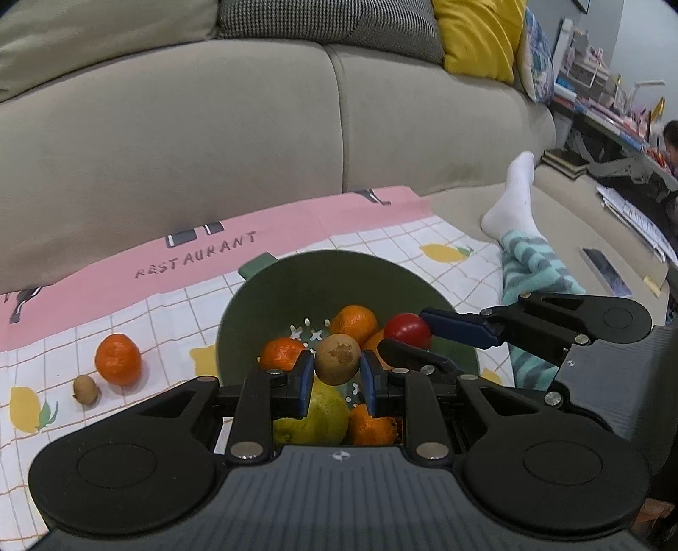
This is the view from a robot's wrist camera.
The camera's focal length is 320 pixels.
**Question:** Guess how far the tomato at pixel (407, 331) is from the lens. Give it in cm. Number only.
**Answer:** 18.0

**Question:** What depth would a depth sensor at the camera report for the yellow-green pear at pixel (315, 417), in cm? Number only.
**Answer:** 19.5

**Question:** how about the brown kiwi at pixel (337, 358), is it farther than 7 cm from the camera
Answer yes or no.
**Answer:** yes

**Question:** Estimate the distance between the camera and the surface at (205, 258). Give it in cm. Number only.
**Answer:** 37.3

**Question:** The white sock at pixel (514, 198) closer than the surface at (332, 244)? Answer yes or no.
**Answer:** no

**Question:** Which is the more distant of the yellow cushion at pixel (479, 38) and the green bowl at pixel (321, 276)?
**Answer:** yellow cushion

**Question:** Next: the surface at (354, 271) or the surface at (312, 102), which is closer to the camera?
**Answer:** surface at (354, 271)

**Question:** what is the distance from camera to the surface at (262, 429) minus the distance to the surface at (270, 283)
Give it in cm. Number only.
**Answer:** -19.1

